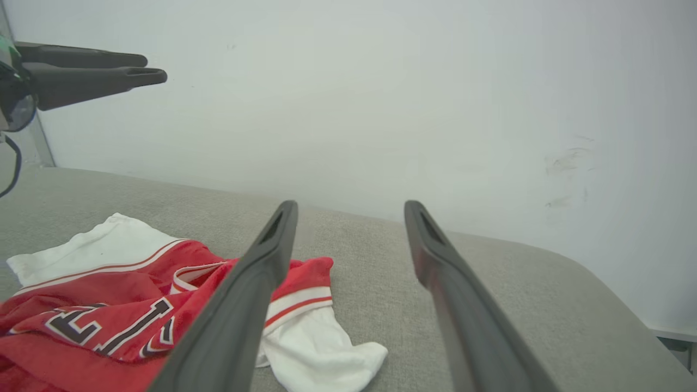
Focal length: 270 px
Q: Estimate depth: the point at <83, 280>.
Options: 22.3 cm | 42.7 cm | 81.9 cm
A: 22.3 cm
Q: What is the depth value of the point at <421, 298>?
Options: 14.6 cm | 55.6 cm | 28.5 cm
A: 28.5 cm
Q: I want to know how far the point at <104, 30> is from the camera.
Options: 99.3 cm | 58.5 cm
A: 58.5 cm
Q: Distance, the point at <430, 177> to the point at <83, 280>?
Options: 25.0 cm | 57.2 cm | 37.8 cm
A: 57.2 cm
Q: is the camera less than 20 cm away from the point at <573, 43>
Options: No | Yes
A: No
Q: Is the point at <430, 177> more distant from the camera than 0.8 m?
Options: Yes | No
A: No
